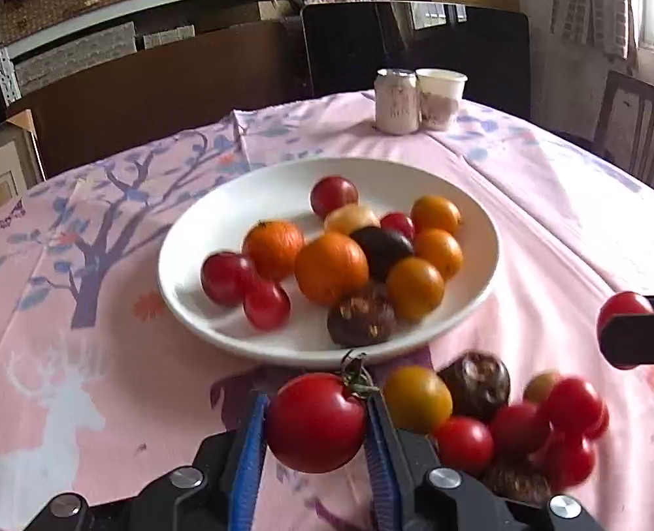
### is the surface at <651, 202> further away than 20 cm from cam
yes

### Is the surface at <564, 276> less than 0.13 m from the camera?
no

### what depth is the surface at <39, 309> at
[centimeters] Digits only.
29.6

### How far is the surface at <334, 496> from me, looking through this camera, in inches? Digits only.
6.8

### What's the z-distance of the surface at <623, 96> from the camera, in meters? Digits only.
0.719

